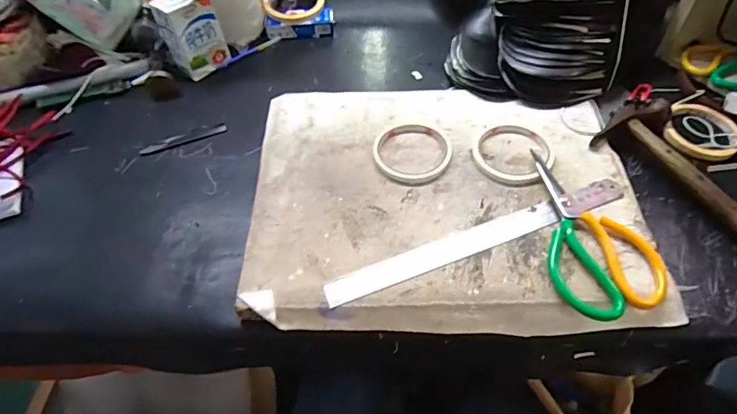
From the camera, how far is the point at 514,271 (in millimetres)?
416

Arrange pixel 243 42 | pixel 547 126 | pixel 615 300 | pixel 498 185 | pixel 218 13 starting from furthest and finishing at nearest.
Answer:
pixel 243 42 → pixel 218 13 → pixel 547 126 → pixel 498 185 → pixel 615 300

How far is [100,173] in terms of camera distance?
0.548 m

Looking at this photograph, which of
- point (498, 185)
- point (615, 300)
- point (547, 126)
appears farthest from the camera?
point (547, 126)

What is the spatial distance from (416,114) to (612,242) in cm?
26.4

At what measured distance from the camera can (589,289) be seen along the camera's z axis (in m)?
0.399

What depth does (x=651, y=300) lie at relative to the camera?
38.0 cm

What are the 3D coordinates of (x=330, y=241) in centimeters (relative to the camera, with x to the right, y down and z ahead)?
(-3.5, 3.3, 44.5)

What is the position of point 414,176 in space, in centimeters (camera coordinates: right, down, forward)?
(5.1, -3.3, 49.1)

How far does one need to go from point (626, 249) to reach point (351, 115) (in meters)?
0.336

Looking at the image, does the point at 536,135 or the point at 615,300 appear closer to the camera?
the point at 615,300

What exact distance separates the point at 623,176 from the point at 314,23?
491mm

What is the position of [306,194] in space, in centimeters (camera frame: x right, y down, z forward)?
(-6.4, -1.4, 48.2)

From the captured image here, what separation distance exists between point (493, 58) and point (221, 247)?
0.423m

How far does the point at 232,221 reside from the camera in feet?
1.645

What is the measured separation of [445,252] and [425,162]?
11.7 cm

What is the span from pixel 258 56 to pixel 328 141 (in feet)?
0.837

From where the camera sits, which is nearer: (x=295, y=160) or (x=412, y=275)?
(x=412, y=275)

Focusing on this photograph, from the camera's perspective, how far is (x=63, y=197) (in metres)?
0.539

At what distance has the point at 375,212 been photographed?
0.466 m

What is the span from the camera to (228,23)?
64.6 centimetres

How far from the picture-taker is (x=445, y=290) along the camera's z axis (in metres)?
0.408
